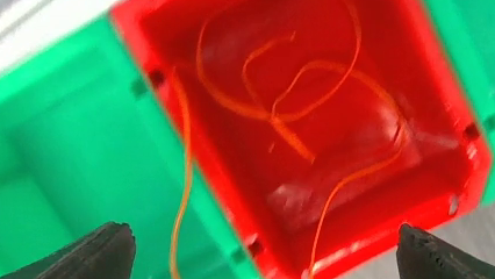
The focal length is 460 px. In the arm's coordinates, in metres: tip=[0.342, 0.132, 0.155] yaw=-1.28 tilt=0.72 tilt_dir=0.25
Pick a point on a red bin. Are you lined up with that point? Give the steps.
Red bin: pixel (430, 62)
Spot straight below the gripper: (258, 174)
Offset right in the picture ≈ 0.074 m
Offset up in the picture ≈ 0.061 m
Picture right, in the arm's axes = (cos(yaw), sin(yaw)) = (cos(-1.28), sin(-1.28)) = (0.287, -0.958)
Picture up, in the arm's axes = (-sin(yaw), cos(yaw)) = (0.958, 0.287)
Move = offset right · picture right + offset up · picture up = 0.074 · (0.287, -0.958) + 0.061 · (0.958, 0.287) = (0.080, -0.053) m
Goal = tip + move = (0.342, 0.132) + (0.080, -0.053) = (0.422, 0.079) m
Distance to move = √(0.080² + (-0.053)²) = 0.096 m
Lined up (within 0.02 m)? 0.096 ≥ 0.02, so no
